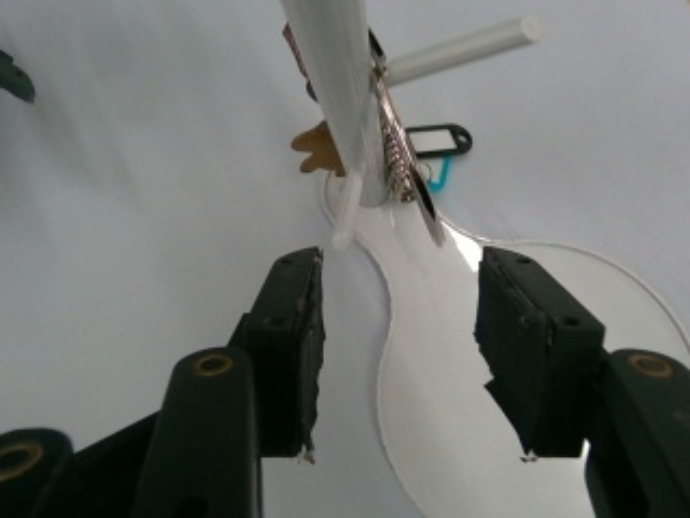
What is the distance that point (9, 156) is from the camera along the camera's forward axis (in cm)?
32.7

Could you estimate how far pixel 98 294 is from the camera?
0.995 ft

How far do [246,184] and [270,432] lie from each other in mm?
239

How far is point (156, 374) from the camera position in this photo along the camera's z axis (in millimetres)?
290

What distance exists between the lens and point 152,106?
316 millimetres

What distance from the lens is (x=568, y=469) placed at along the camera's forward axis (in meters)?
0.244

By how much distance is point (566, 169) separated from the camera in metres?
0.270

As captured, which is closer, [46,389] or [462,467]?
[462,467]

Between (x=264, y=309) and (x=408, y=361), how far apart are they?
0.190 metres

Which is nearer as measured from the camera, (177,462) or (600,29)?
(177,462)

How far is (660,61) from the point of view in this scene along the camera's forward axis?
0.887ft

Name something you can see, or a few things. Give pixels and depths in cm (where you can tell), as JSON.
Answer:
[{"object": "post", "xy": [337, 74], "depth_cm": 13.2}, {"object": "keys", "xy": [395, 152]}, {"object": "peg", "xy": [460, 44]}, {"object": "brown tag", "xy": [318, 152]}, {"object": "black tag", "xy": [438, 139], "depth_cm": 28.1}]

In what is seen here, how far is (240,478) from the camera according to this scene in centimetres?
5.0

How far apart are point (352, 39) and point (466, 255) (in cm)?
16.8

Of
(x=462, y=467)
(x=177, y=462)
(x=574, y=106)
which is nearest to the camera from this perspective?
(x=177, y=462)

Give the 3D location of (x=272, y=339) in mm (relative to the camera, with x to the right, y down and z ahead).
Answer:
(-11, 13, 74)

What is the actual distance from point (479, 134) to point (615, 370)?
23.8 cm

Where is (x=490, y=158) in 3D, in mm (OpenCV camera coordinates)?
(87, -60, 278)
